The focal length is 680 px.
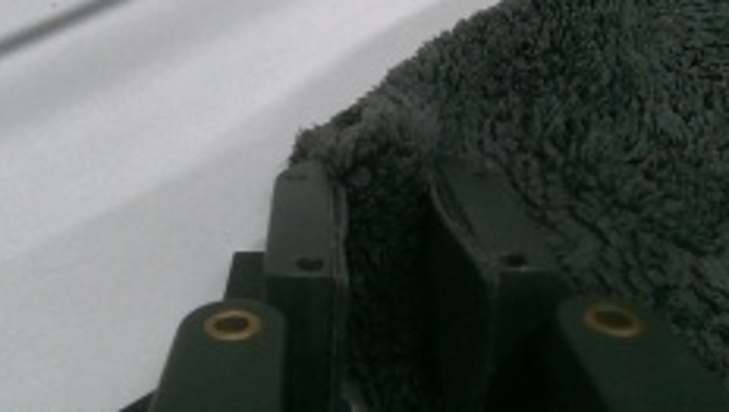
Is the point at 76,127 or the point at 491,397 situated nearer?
the point at 491,397

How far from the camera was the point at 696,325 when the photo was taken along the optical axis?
4.10 inches

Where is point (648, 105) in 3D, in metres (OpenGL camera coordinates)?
(0.045, 0.016, -0.112)

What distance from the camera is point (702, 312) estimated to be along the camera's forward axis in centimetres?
10.5

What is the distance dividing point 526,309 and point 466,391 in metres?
0.013

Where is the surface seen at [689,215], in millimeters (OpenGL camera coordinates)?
(49, -1, -109)

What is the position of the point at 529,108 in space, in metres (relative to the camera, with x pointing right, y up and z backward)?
(0.025, 0.015, -0.106)

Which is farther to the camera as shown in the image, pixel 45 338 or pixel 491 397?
pixel 45 338

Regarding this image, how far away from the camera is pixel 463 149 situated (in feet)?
0.336

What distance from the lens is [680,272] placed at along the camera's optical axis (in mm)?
106

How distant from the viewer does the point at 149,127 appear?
0.376 feet

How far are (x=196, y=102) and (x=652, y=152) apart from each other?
0.248ft

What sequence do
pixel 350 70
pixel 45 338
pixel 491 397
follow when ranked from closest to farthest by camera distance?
pixel 491 397, pixel 45 338, pixel 350 70

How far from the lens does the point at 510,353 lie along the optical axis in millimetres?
74

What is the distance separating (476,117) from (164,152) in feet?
0.170

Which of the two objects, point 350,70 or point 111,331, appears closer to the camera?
point 111,331

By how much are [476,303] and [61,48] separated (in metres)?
0.085

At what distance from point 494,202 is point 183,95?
0.202ft

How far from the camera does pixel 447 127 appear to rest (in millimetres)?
101

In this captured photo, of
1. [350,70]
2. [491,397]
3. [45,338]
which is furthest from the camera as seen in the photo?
[350,70]

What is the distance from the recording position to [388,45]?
0.135 metres

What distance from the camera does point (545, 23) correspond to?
4.30 inches

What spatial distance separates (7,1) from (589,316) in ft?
0.356
